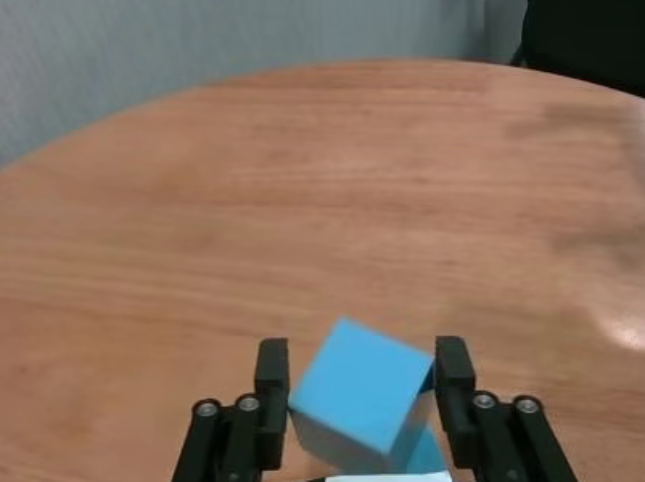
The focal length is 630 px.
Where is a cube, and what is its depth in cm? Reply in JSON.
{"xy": [359, 402], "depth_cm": 15.2}
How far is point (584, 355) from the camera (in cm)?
26.2
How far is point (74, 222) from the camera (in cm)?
37.3
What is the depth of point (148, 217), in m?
0.366
